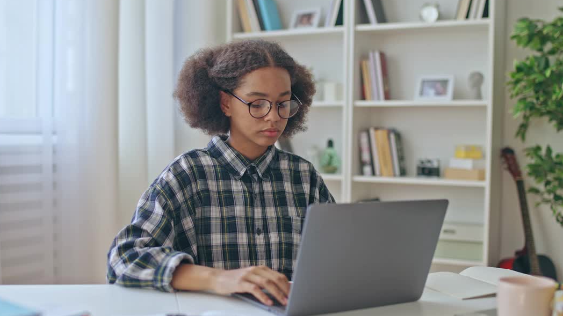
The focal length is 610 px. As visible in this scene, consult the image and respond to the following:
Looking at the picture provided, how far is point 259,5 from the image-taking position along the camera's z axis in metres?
3.43

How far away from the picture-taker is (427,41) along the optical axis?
3317 mm

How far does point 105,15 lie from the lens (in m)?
2.47

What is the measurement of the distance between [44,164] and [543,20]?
249 cm

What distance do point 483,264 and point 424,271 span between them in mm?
1927

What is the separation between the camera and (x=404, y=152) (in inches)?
134

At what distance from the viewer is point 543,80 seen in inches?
112

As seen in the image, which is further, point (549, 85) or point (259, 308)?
point (549, 85)

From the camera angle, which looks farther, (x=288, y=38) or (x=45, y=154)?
(x=288, y=38)

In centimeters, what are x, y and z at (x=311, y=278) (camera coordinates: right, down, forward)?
(5, 20, 102)

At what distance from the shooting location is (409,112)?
3.36 m

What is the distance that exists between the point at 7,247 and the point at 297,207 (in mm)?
1205

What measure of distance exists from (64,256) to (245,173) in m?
1.19

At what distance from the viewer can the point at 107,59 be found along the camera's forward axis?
8.16ft

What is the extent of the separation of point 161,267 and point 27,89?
1375mm

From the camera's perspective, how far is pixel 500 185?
3.26 meters

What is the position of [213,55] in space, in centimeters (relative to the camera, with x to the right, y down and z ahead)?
(-19, -29, 171)

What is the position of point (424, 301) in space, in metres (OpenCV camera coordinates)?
(0.28, 0.28, 1.19)

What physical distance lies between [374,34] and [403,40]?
17 centimetres

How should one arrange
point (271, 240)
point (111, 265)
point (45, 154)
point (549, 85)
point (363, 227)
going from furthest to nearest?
point (549, 85), point (45, 154), point (271, 240), point (111, 265), point (363, 227)

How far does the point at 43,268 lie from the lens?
91.9 inches

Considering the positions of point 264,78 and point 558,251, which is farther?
point 558,251

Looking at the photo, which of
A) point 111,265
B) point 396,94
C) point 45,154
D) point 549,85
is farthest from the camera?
point 396,94
